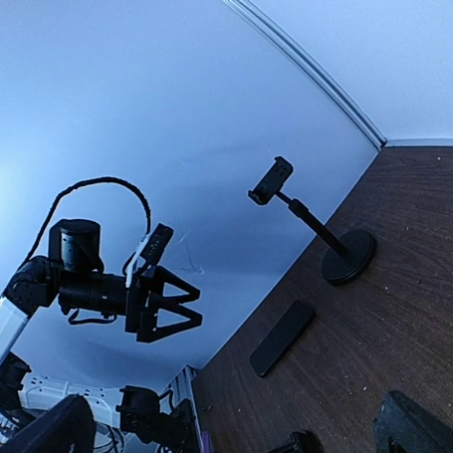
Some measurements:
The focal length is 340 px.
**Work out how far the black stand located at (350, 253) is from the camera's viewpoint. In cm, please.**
Approximately 55.2 cm.

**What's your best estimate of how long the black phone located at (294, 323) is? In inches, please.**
Approximately 5.7 in.

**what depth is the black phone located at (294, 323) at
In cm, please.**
Approximately 56.7 cm.

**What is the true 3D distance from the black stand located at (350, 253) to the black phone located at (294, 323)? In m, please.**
Approximately 0.155 m.

